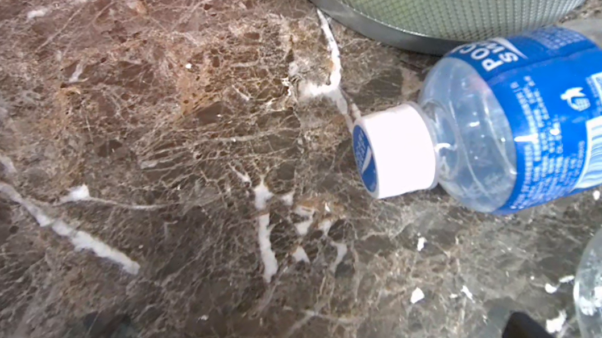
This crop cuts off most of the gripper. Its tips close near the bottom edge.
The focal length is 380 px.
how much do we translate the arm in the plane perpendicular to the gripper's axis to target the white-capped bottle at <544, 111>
right by 8 cm; up by 3 cm

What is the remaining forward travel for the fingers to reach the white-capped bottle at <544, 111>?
5 cm

